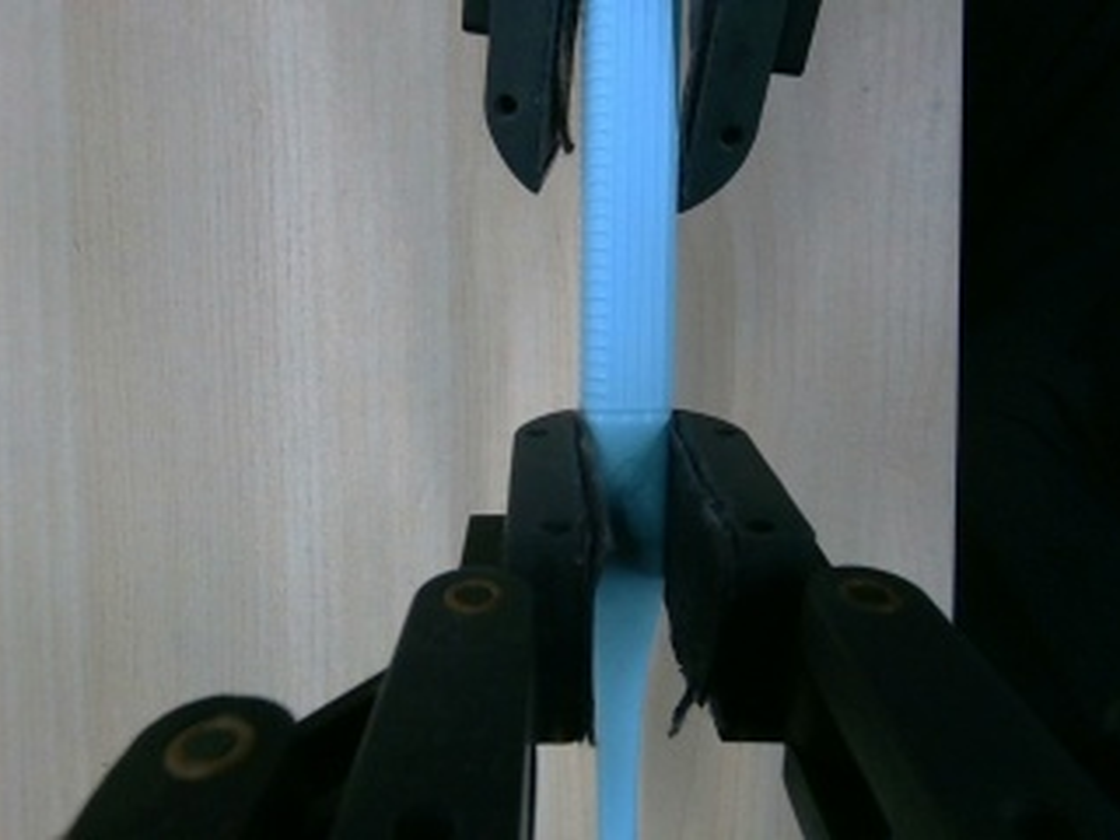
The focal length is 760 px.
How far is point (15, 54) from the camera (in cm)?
15.7
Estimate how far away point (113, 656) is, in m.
0.163
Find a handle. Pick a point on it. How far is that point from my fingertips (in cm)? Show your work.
Where the fingertips would meet: at (628, 470), depth ≈ 11.4 cm
Handle: at (628, 264), depth ≈ 8.4 cm
Forward = object depth - fingertip depth = 8.4 - 11.4 = -3.0 cm
Right of the fingertips ≈ -0.2 cm
Down from the fingertips ≈ -2.5 cm
Straight-line distance = sqrt(forward^2 + right^2 + down^2) = sqrt((-3.0)^2 + (-0.2)^2 + (-2.5)^2) = 3.9 cm
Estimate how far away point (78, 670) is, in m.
0.163
